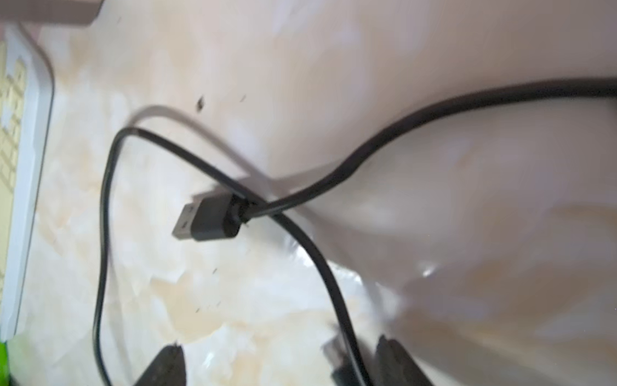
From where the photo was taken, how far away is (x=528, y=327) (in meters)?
0.089

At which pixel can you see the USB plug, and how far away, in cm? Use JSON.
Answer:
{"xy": [205, 215], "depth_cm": 11.8}

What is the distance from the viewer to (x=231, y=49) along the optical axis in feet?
0.353

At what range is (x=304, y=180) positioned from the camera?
0.108 meters

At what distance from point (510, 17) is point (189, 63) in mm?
92

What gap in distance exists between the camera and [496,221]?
0.085 meters

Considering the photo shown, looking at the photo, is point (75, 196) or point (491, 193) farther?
point (75, 196)

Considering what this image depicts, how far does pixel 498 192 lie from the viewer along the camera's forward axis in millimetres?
83

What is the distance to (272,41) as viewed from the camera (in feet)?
0.328

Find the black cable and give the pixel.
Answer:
(589, 85)

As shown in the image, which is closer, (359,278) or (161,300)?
(359,278)

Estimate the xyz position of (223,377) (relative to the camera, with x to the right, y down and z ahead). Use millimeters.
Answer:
(-36, 70, 156)

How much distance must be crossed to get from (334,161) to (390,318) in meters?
0.042

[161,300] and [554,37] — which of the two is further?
[161,300]

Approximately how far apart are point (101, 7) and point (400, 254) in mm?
137

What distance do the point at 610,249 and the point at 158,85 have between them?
0.435ft

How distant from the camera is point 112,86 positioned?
0.142 meters

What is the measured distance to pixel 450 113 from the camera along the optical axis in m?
0.083

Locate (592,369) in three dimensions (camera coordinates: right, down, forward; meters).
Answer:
(0.058, 0.033, 0.085)
